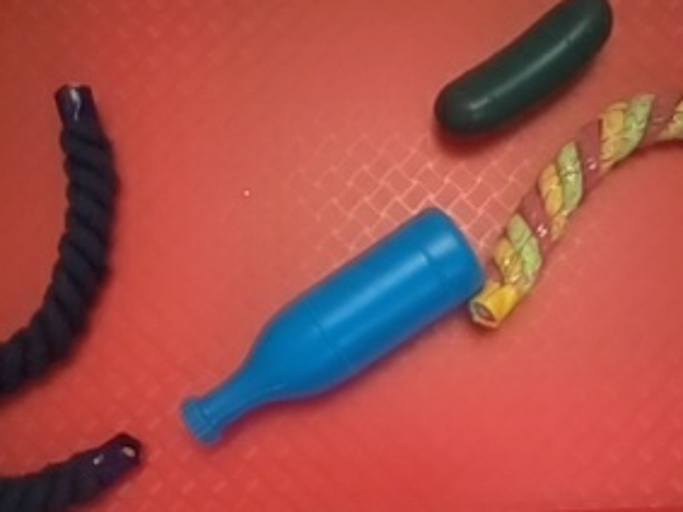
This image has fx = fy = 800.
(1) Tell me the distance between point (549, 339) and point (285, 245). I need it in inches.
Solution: 4 in.
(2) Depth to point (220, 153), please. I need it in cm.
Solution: 30 cm.
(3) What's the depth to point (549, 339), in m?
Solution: 0.28 m.
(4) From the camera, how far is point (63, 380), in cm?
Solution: 29 cm.
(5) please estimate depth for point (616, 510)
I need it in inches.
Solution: 10 in.
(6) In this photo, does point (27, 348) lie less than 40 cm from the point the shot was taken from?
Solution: Yes.
